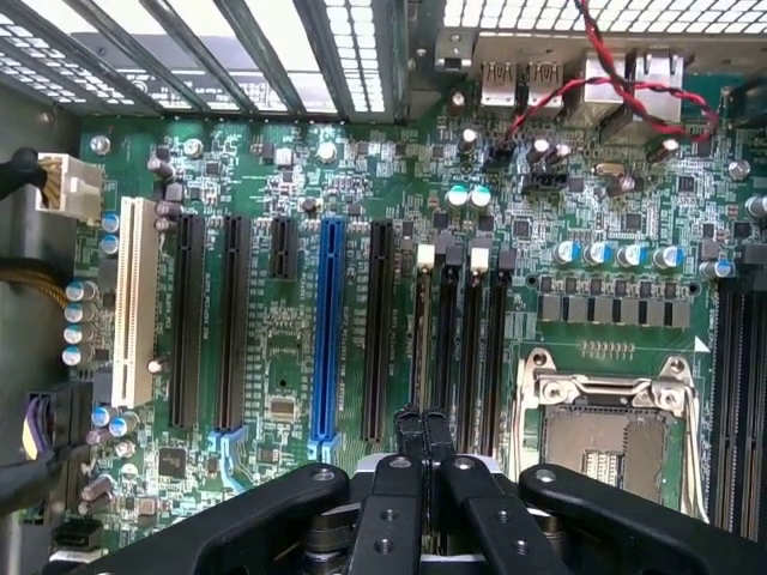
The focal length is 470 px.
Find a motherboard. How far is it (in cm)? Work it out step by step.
Location: (302, 280)
Edge pixels: (87, 327), (717, 294)
Size in the image = √((717 − 87)² + (327 − 294)²) = 631 px
True size ≈ 26.6 cm
Distance from the camera = focal length × true size ÷ size in the image = 470 × 26.6 ÷ 631 = 19.8 cm
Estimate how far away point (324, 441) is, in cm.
18.9
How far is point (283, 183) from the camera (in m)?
0.201
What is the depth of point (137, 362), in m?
0.190
